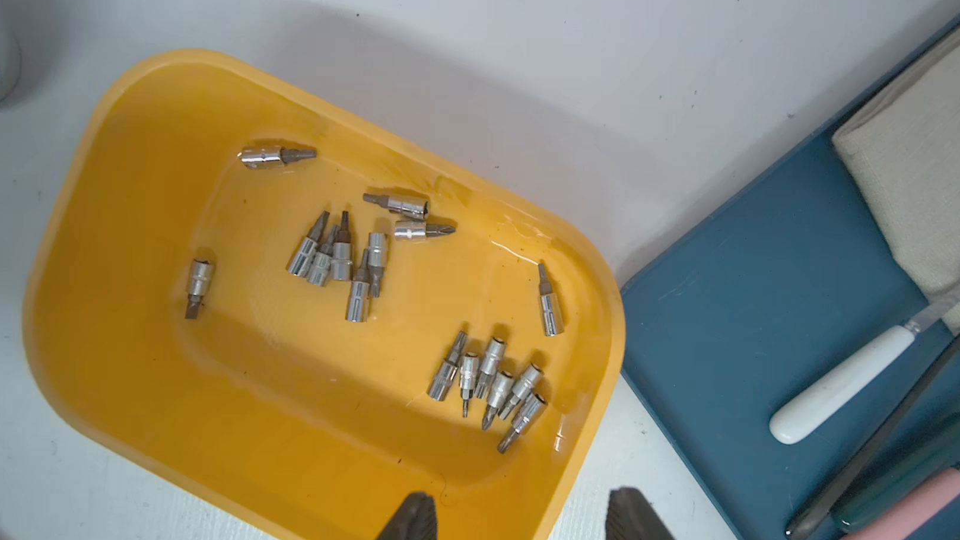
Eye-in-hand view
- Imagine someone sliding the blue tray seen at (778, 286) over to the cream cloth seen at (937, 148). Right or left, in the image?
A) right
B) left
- A)
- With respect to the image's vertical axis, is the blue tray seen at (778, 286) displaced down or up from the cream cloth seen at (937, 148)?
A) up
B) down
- B)
